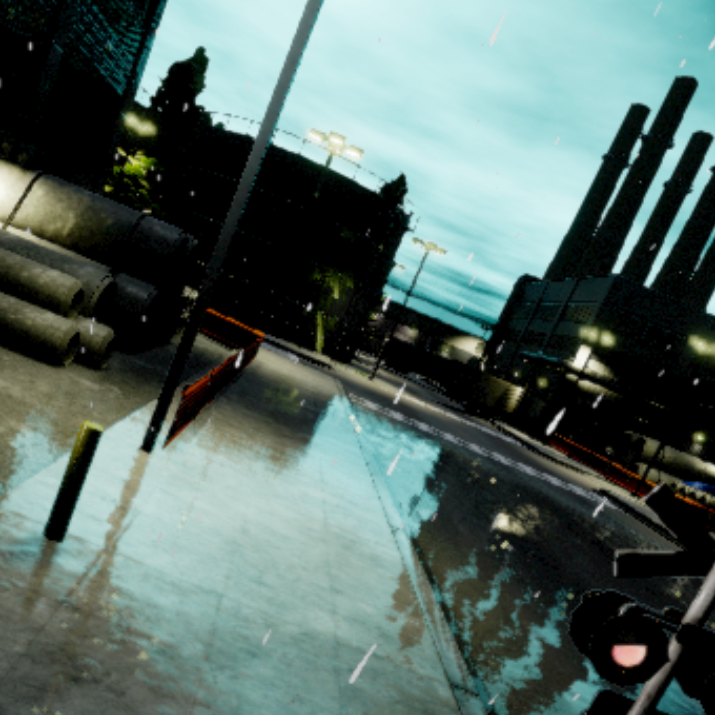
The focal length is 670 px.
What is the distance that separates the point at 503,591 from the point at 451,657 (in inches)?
185

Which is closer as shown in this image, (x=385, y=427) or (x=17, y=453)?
(x=17, y=453)

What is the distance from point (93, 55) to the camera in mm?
24861

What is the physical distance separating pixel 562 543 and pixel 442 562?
7.92m

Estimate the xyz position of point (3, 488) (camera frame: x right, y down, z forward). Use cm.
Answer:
(-393, 146, 695)

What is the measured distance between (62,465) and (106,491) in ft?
2.33

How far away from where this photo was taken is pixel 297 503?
1069cm

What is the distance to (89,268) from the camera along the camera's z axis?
1622 centimetres

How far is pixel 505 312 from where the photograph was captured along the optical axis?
271 ft

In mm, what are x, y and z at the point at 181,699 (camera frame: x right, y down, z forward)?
(-1288, 2520, 4573)

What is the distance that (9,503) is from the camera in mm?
6368

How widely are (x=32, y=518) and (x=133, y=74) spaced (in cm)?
2702

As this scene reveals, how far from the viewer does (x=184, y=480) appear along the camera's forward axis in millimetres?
9395

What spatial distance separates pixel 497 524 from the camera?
17.3 meters

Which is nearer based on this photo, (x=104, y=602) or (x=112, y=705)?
(x=112, y=705)

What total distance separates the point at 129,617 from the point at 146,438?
4.85 m

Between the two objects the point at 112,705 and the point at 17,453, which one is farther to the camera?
the point at 17,453

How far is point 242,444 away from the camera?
13025 millimetres

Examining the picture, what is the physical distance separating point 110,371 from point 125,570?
9.94 metres

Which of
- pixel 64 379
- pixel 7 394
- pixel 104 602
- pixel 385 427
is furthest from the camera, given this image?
pixel 385 427

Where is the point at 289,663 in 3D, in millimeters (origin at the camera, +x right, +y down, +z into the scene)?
(-615, 2763, 5731)

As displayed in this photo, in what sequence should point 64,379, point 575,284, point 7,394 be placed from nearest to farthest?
1. point 7,394
2. point 64,379
3. point 575,284

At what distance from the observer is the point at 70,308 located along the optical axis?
14561 mm
